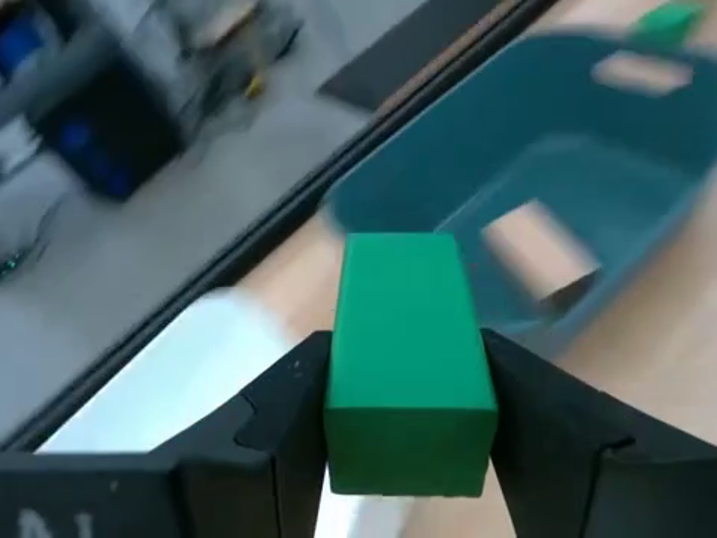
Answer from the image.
Along the viewing direction, how far away is the green rectangular wooden block located at (x=410, y=366)? In inches, please. Format: JSON
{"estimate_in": 3.4}
Check whether the distance from the camera to point (x=569, y=462) is below 2 in. Format: JSON
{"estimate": false}
What's the distance from my viewpoint to point (x=378, y=295)? In inches, please. Format: JSON
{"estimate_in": 4.2}
I'd like the distance from the camera to point (x=81, y=314). In inches, please. Format: JSON
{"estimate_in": 75.7}
